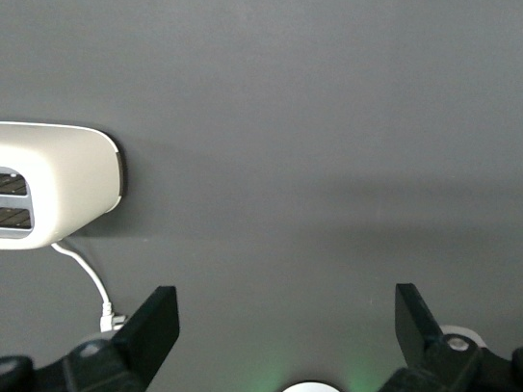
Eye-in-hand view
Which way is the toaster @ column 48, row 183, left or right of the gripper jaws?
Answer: left
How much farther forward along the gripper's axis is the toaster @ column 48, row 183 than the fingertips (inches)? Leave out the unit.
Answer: 10.5
